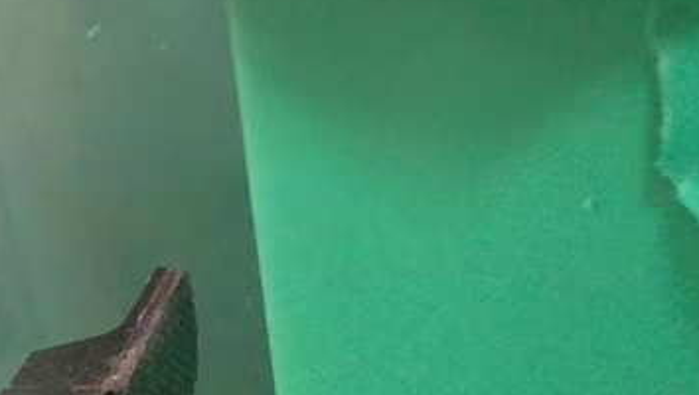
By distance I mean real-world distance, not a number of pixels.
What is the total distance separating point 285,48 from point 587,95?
11.4cm

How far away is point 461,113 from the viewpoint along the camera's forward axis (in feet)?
0.851

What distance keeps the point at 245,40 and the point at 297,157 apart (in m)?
0.045

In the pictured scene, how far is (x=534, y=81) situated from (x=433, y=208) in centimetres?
5.8

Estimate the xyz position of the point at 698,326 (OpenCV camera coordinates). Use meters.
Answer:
(0.095, 0.035, 0.226)

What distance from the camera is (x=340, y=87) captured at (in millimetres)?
289

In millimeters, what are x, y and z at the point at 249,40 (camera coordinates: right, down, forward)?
(-34, -55, 313)

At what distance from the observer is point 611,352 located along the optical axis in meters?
0.247

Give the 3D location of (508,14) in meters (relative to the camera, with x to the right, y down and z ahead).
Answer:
(0.045, -0.050, 0.239)

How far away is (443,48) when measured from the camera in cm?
25.6

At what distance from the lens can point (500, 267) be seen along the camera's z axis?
0.265m

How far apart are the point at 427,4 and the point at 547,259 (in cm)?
8.3

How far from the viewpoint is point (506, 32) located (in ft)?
0.788

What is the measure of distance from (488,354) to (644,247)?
7.1 centimetres

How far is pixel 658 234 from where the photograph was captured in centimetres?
22.6

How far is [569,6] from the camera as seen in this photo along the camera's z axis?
22.5 cm

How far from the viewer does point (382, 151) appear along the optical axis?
28.5 cm
